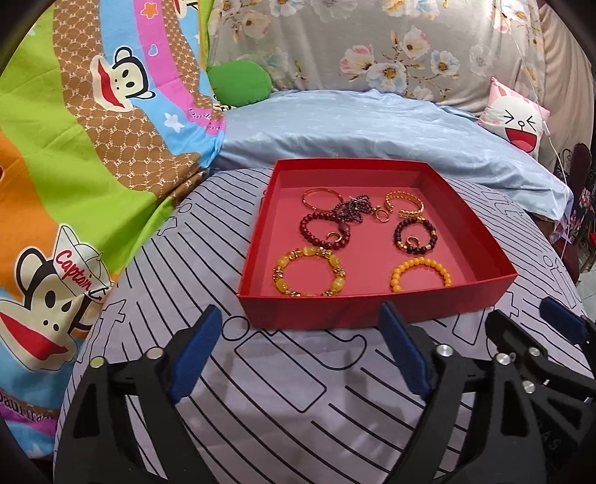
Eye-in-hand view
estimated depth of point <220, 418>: 4.9 in
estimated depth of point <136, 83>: 13.3 in
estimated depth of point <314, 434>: 4.5 in
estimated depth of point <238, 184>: 15.0 in
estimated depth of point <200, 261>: 9.6 in
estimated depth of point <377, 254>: 9.3 in
